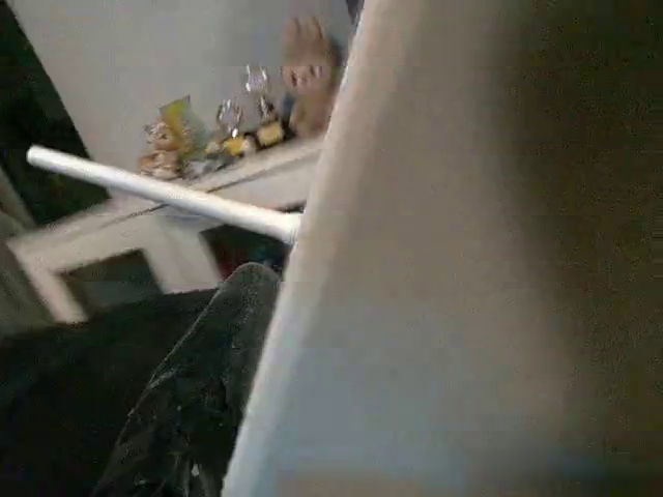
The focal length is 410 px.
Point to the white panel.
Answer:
(467, 259)

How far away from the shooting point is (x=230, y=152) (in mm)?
835
